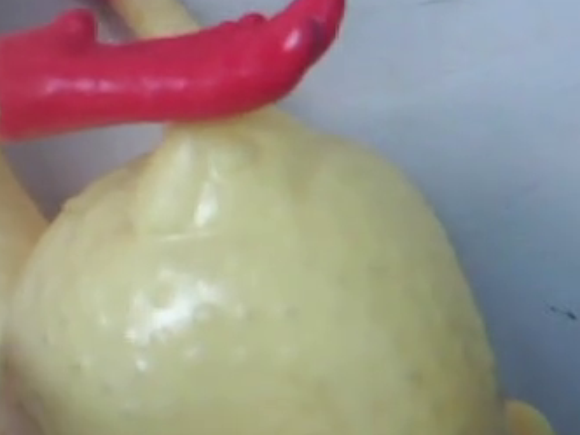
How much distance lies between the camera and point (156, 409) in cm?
11.9

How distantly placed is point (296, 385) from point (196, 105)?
39mm

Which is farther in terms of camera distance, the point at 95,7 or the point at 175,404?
the point at 95,7

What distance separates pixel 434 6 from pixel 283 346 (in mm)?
158

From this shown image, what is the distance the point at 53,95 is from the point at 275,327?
0.042 metres

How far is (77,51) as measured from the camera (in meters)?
0.108

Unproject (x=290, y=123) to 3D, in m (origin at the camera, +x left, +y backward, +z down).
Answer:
(0.000, -0.127, -0.014)

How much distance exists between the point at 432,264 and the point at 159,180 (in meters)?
0.041

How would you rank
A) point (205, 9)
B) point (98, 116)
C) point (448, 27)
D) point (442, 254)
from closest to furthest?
point (98, 116) → point (442, 254) → point (205, 9) → point (448, 27)

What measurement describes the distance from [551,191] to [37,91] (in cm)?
16.1

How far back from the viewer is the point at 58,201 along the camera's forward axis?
19.2cm

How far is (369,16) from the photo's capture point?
0.780 feet

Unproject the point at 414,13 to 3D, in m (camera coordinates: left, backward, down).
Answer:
(-0.036, -0.243, -0.058)

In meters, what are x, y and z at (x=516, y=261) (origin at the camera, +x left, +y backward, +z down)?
(-0.057, -0.218, 0.011)

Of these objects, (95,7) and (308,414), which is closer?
(308,414)

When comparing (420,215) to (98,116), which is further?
(420,215)

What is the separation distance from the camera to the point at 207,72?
110 mm

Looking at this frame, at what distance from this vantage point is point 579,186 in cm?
23.4

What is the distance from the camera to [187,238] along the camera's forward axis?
0.118 meters

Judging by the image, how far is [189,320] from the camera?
0.117 metres

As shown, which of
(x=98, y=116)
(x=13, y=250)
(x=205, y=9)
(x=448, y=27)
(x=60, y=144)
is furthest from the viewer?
(x=448, y=27)

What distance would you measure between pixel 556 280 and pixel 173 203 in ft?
0.433

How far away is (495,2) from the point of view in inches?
9.98
